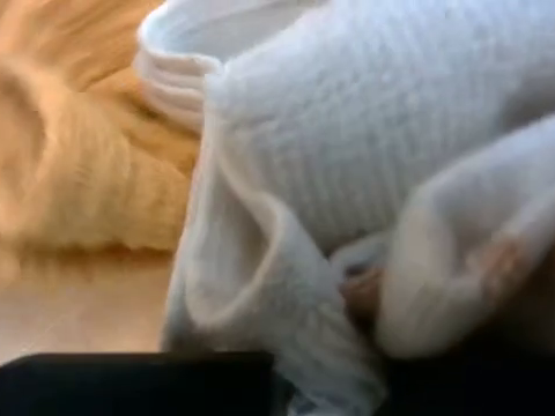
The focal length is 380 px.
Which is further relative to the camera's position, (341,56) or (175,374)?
(341,56)

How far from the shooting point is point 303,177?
0.213 feet

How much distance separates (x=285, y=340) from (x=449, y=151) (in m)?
0.042

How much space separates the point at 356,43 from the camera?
6.4 centimetres

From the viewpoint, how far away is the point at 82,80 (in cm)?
12.1

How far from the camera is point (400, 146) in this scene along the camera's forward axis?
0.063 meters

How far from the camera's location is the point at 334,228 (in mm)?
68

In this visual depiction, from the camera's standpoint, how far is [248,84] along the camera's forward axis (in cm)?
6.4

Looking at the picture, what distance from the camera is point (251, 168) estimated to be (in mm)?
65

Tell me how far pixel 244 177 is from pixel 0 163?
8.8 cm

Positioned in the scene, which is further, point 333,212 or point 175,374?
point 333,212

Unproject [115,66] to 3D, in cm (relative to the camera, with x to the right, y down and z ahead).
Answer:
(-5.6, -4.9, 12.7)

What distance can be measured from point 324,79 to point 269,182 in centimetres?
2.0

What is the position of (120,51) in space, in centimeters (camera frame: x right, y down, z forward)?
(-5.5, -5.4, 12.8)

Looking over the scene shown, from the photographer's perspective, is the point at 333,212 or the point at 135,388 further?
the point at 333,212

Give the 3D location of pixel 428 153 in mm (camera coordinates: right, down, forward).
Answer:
(25, -9, 64)

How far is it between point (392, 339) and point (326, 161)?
3.1cm

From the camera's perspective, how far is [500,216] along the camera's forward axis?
2.31 inches

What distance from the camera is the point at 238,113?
6.4cm

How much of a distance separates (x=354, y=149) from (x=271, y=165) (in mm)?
14
